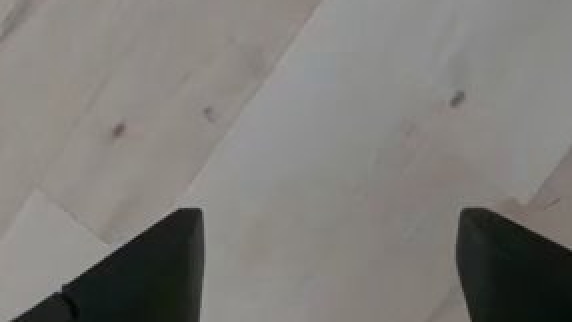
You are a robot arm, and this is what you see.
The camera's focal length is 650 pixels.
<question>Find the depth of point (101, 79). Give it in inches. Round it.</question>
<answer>9 in</answer>
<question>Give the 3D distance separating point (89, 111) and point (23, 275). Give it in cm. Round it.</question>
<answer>7 cm</answer>
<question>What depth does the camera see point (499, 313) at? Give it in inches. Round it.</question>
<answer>4 in</answer>
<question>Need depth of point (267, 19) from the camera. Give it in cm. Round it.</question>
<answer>22 cm</answer>
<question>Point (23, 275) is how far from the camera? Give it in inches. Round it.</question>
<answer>9 in</answer>
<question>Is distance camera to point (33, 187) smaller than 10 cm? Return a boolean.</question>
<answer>false</answer>
